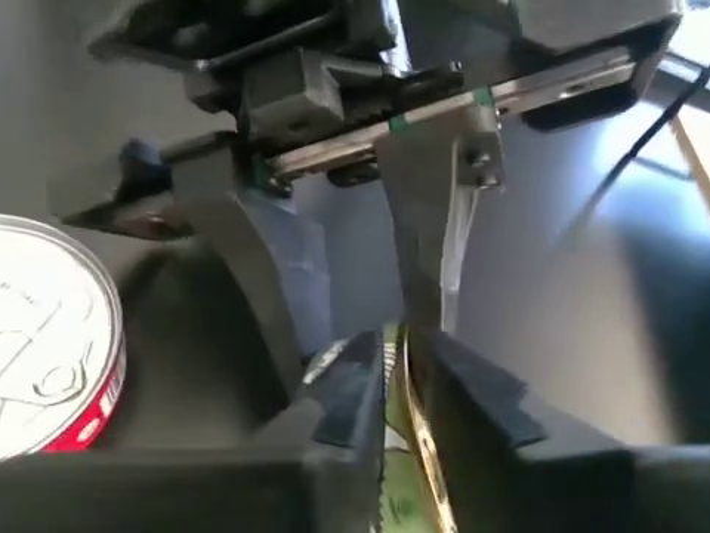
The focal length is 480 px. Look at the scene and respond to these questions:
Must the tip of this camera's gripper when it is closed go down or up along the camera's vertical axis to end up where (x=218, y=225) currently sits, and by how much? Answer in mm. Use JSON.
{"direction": "up", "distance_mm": 31}

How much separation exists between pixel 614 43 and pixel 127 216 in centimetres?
14.5

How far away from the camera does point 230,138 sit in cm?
14.0

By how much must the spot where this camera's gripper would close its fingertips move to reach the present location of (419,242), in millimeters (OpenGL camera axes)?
(5, 26, -21)

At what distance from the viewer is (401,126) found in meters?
0.13

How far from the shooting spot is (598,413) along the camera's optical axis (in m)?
0.23

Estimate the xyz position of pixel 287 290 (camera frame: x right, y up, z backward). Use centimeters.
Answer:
(-1.9, -0.7, -14.0)

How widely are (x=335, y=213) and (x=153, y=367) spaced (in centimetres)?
11.6

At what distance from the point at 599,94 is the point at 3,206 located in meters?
0.23

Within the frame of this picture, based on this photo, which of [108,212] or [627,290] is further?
[627,290]

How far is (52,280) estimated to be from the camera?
154 mm

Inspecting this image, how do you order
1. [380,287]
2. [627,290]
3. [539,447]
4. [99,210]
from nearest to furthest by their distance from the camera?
[539,447]
[99,210]
[380,287]
[627,290]

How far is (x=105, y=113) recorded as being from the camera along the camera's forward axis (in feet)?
0.81

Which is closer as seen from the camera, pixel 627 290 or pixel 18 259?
pixel 18 259

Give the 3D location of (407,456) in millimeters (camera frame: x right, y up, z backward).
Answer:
(11, -39, -98)

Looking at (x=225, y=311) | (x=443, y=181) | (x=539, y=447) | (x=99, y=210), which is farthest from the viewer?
(x=225, y=311)

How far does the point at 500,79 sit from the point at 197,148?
0.09 meters

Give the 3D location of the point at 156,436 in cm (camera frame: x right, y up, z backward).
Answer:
(-6.9, -5.9, -16.7)

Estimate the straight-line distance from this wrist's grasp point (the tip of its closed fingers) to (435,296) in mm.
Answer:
25

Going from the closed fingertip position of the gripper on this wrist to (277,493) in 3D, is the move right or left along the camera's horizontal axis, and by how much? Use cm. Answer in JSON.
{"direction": "left", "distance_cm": 1.8}

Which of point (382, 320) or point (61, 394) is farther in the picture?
point (382, 320)

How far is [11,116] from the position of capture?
0.741ft

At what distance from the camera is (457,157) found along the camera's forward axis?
12.9 cm

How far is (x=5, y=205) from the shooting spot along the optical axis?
0.20 metres

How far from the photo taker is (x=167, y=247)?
0.691ft

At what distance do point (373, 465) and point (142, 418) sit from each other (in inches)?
4.81

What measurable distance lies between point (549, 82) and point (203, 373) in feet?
0.50
